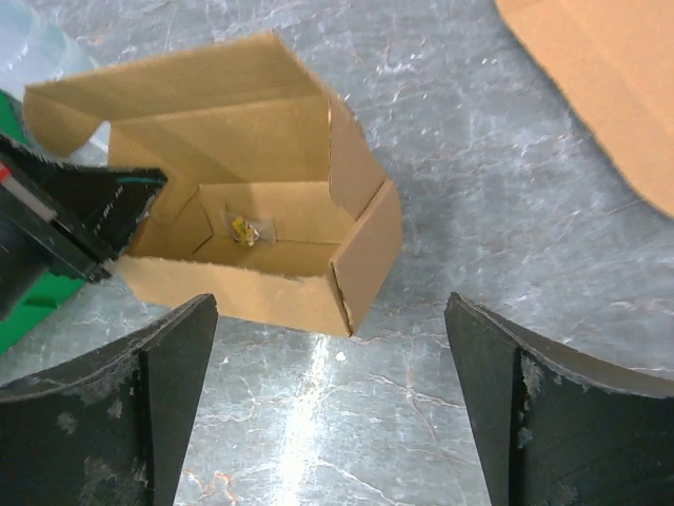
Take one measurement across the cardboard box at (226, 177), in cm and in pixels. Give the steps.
True size ≈ 16.0 cm
Opposite edges: (151, 59), (324, 332)
Apparent size = sqrt((324 - 151)^2 + (332 - 59)^2) = 323 px
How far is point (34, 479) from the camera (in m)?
0.062
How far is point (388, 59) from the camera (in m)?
0.366
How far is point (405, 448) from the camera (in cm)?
28.6
